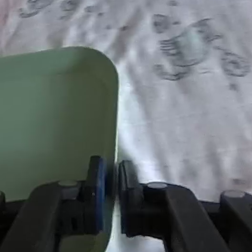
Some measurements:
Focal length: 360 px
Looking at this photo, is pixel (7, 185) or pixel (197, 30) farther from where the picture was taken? pixel (197, 30)
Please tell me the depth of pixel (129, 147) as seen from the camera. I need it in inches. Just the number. 7.3
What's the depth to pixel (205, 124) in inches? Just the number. 7.1
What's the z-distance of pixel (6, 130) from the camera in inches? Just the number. 7.4
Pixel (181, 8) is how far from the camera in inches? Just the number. 8.8
